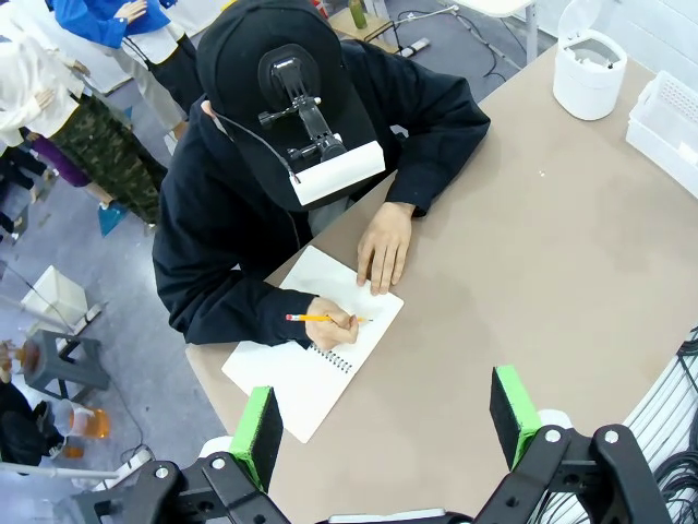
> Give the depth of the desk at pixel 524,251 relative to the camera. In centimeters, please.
roughly 60.7 cm
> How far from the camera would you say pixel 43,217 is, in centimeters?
roughly 266.9 cm
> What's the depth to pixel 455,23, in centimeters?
roughly 214.0 cm
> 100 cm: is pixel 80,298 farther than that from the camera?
yes
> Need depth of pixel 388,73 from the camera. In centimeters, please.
roughly 61.4 cm
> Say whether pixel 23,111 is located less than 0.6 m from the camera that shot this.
no
